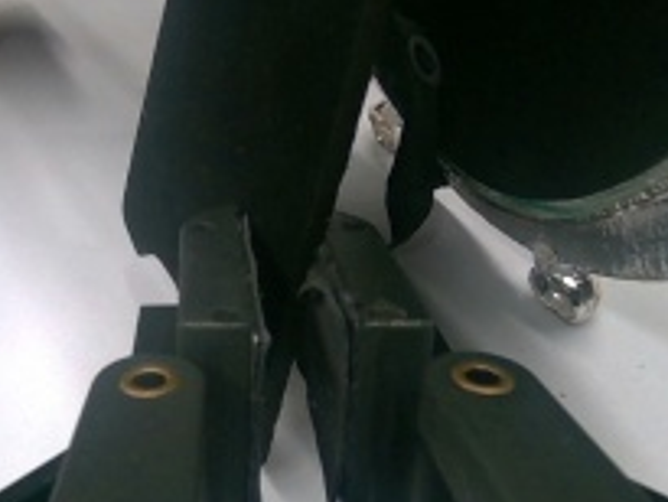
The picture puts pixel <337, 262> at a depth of 9 cm.
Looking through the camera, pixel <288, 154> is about 9 cm away.
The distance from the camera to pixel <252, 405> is 8 cm.
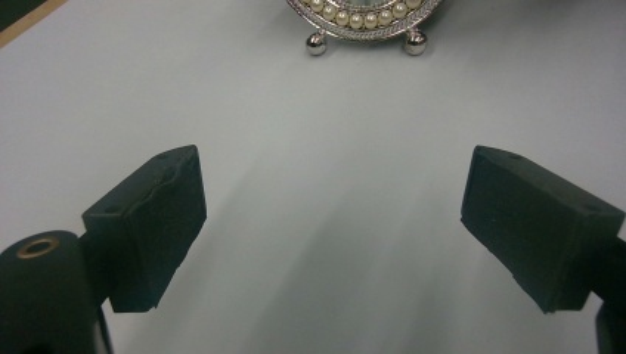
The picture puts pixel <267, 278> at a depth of 13 cm.
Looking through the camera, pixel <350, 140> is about 15 cm away.
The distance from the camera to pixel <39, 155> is 19 cm.
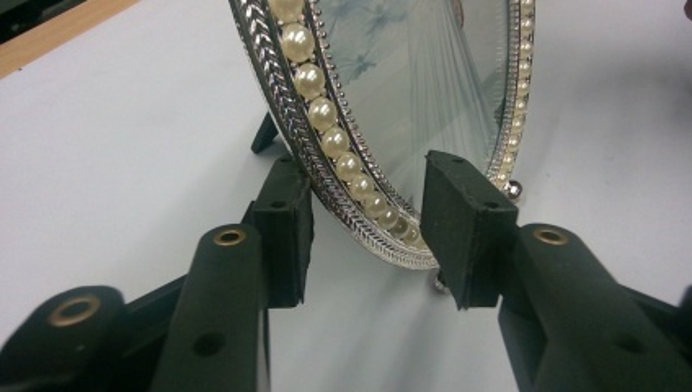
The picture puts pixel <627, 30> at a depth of 26 cm.
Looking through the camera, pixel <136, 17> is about 30 cm away.
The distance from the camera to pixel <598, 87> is 22 cm.
